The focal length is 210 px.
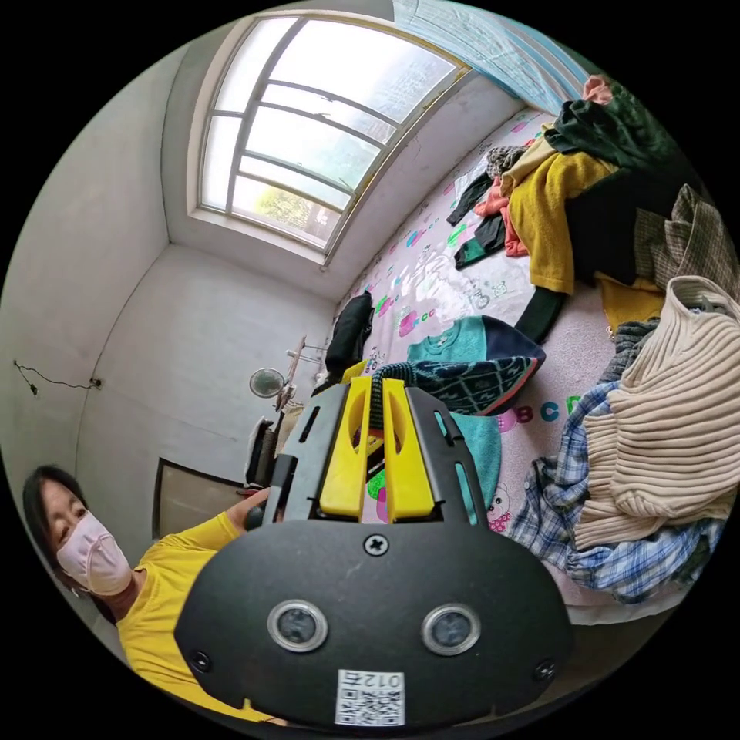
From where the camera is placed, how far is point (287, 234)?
212.5 cm

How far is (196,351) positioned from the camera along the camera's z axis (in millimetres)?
1898

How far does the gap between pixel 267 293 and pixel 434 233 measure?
2.193 metres

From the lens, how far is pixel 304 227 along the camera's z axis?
6.834 ft

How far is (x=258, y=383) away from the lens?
4.550 feet

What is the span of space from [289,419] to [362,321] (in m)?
0.901

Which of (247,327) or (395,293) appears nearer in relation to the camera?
(395,293)

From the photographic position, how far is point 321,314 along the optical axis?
2.802 meters

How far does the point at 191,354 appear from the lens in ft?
6.094

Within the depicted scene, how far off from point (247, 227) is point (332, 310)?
1594 millimetres

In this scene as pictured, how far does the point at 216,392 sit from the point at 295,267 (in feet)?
5.753

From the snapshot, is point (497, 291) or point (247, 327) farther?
point (247, 327)

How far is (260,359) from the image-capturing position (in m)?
2.269

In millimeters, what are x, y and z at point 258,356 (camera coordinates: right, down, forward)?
(-1266, -219, 2264)

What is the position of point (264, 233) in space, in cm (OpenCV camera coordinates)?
(-125.4, -170.4, 204.5)

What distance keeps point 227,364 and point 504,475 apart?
2.521 metres

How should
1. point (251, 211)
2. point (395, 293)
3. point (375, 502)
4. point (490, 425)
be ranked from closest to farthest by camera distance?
point (490, 425) → point (375, 502) → point (395, 293) → point (251, 211)

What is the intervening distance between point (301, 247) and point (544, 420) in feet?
9.103

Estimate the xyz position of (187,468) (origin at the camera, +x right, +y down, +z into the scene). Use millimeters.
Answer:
(-1840, 941, 1578)

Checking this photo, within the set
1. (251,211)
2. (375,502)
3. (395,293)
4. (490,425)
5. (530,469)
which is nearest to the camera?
(530,469)

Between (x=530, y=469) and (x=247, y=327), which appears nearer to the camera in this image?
(x=530, y=469)

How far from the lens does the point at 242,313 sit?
2.257m

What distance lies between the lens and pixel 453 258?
870 mm
